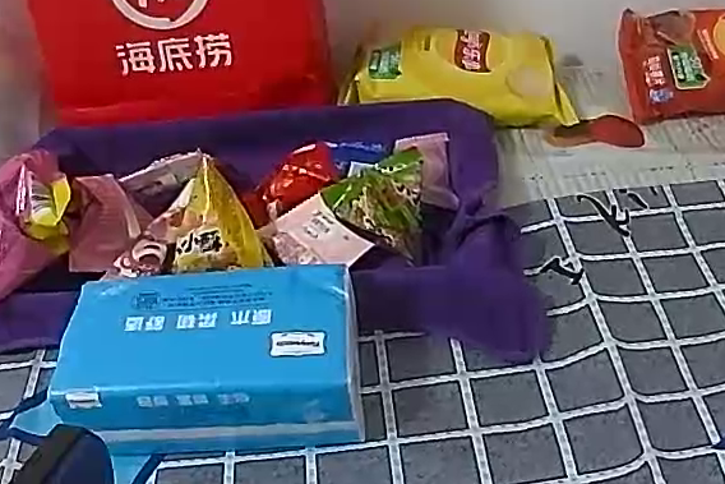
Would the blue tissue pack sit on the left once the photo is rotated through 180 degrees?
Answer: no
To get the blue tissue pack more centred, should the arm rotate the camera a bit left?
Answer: yes
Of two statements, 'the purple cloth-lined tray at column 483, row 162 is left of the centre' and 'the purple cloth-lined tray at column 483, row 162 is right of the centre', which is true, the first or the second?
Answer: the second
